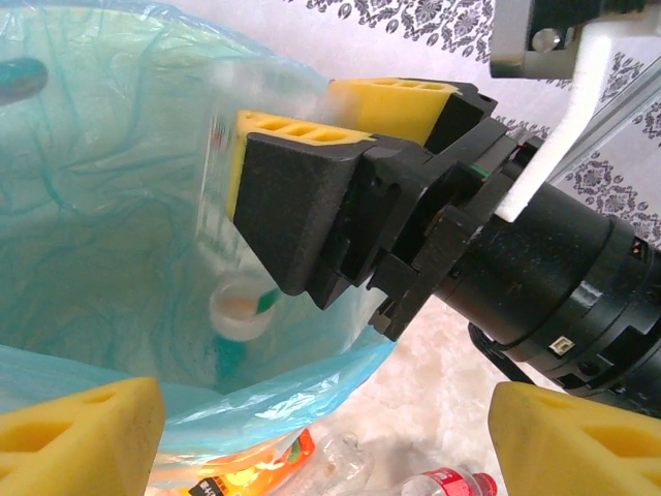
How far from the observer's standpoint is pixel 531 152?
0.143m

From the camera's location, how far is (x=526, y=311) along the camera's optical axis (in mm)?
129

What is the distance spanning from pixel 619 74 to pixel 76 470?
31.32 inches

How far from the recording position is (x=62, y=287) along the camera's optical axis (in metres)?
0.367

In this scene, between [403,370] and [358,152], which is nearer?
[358,152]

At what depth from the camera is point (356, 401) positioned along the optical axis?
50.1cm

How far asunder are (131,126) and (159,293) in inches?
7.32

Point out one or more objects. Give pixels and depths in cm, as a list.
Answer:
- orange-labelled bottle [258, 471]: 35.4 cm

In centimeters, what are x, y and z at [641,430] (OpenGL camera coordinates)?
(5.5, -3.1, -6.9)

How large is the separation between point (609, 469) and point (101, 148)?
0.349 metres

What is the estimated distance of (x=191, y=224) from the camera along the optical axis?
0.395 meters

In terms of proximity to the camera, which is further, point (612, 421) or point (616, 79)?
point (616, 79)

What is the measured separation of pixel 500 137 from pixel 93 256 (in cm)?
37.0

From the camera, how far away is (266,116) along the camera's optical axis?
147 mm

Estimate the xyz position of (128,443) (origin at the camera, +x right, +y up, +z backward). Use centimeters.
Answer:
(-3.9, -3.8, -8.0)

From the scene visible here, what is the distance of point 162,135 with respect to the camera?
32.4cm

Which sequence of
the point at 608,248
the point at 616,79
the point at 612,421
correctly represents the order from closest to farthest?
the point at 612,421, the point at 608,248, the point at 616,79

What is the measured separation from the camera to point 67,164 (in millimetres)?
304
